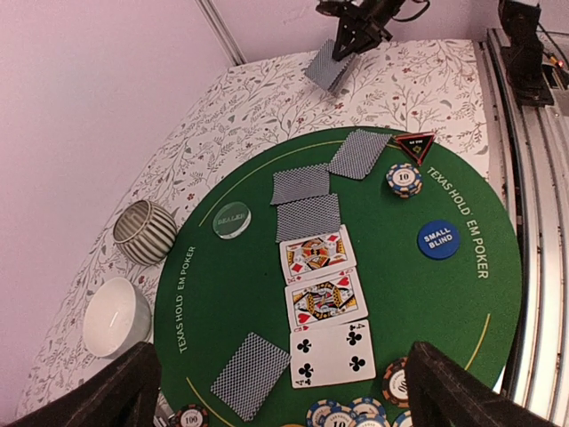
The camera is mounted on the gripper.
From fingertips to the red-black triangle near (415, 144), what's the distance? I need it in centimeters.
~37.6 cm
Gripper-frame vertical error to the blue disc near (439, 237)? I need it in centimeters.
7.1 cm down
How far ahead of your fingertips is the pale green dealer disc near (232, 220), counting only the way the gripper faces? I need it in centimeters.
~32.5 cm
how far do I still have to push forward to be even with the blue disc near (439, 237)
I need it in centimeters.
~19.6 cm
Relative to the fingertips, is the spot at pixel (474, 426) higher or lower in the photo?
Lower
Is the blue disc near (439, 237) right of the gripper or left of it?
Right
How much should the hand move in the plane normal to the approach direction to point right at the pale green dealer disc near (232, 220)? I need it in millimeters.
74 mm to the left; 115 mm down
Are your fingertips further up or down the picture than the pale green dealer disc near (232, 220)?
Down
